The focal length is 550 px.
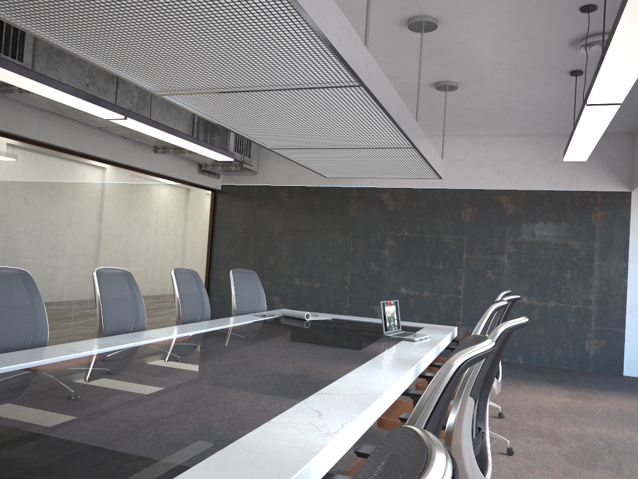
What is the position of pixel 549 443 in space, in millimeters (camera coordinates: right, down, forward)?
(1815, 1604, 4356)

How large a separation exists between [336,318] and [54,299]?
138 inches

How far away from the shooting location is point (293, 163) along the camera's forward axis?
945 cm

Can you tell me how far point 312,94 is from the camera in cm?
332

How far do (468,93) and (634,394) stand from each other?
3.97 meters

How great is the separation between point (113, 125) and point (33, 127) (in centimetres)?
84

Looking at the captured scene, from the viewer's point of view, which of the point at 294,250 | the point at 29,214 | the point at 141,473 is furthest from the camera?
the point at 294,250

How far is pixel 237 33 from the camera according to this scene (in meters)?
2.47

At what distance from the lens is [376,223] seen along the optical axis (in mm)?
8894

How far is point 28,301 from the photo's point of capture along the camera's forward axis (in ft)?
10.9

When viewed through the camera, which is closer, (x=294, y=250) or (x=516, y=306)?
(x=516, y=306)

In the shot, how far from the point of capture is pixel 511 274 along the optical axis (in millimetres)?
8161

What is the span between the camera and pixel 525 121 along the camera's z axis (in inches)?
293

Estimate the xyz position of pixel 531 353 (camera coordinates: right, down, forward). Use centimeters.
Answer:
(308, 166, 801)

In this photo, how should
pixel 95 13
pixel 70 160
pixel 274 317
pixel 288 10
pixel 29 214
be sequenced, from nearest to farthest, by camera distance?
pixel 288 10 → pixel 95 13 → pixel 274 317 → pixel 29 214 → pixel 70 160

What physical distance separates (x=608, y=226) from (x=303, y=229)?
4593mm

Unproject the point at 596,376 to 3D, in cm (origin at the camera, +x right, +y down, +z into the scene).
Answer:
(372, 183, 740)

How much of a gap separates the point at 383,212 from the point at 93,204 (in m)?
4.31

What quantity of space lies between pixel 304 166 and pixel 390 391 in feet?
11.8

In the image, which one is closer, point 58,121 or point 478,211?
point 58,121

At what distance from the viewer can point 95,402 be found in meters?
2.05

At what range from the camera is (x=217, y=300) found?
9795 mm

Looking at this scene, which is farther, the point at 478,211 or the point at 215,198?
the point at 215,198
